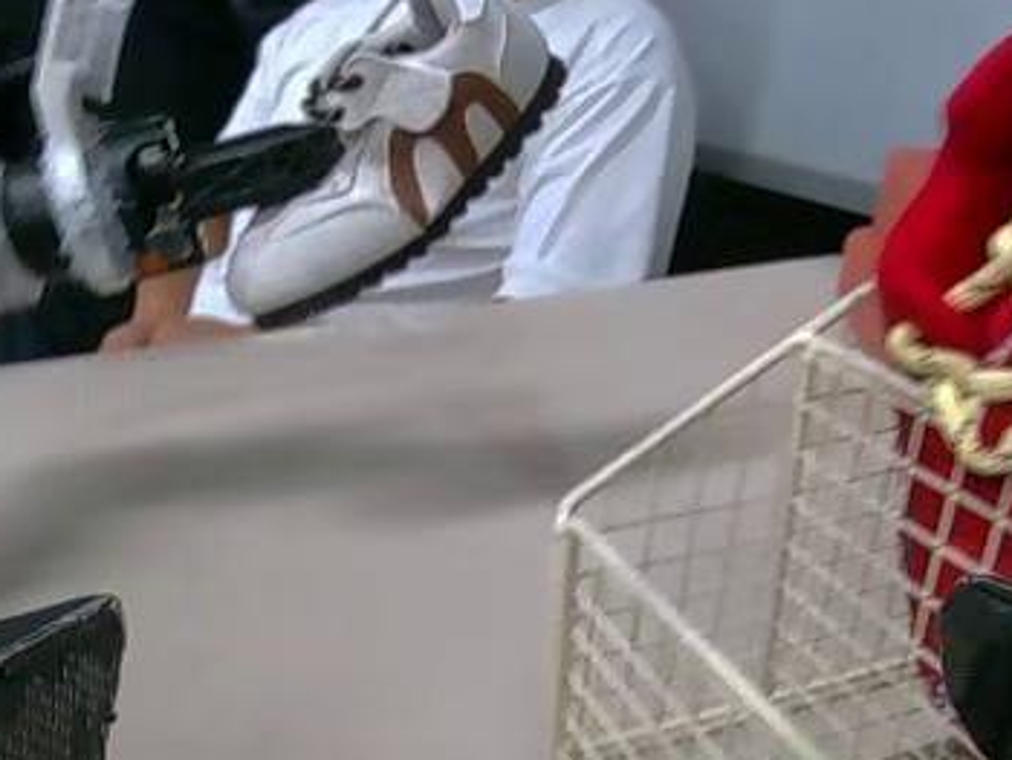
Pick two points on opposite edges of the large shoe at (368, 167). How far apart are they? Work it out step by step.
Physical span ≈ 15.7 cm
Edge pixels: (243, 307), (513, 6)
Span in pixels = √((513 − 243)² + (307 − 6)²) = 404 px
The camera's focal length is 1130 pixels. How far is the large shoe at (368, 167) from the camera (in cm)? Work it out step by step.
Depth = focal length × physical span / span in pixels = 1130 × 15.7 / 404 = 43.9 cm
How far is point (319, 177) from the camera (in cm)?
46.0
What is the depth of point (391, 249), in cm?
44.3
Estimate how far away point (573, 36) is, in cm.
90.2
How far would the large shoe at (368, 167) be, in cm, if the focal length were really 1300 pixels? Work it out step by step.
Depth = focal length × physical span / span in pixels = 1300 × 15.7 / 404 = 50.5 cm
